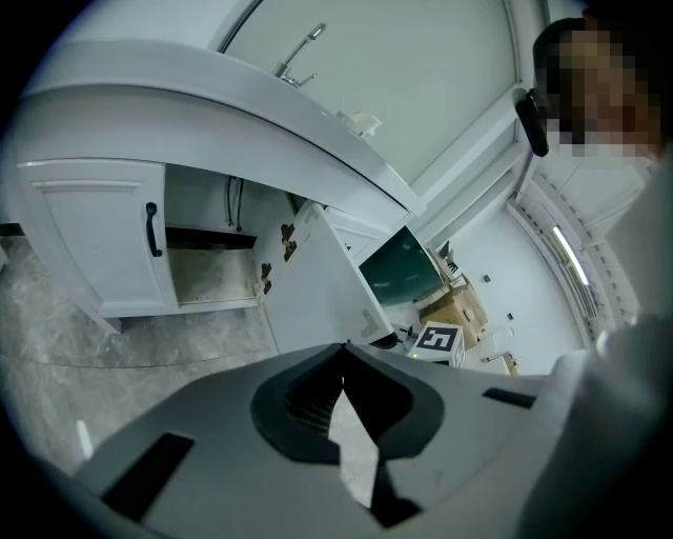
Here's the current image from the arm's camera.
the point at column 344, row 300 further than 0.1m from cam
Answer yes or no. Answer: Yes.
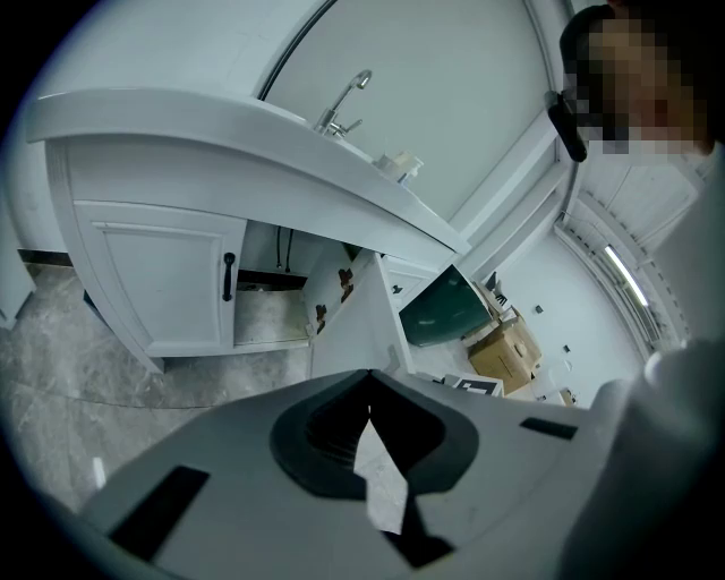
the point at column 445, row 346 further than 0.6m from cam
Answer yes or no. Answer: Yes.
